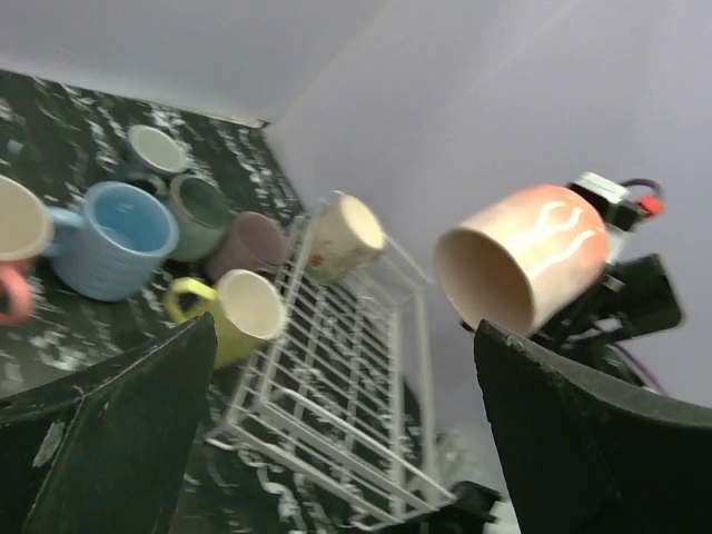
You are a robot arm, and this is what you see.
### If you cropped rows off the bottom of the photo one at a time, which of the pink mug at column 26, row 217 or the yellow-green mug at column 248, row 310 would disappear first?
the yellow-green mug

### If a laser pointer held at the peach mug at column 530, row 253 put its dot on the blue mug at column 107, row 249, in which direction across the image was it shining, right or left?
left

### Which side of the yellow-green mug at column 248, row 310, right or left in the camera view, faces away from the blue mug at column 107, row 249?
right

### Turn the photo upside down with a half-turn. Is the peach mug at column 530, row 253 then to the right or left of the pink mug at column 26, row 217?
left

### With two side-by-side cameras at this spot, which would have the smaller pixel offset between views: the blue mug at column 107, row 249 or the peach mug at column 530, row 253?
the blue mug

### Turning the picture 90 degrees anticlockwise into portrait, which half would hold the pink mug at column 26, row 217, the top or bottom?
bottom

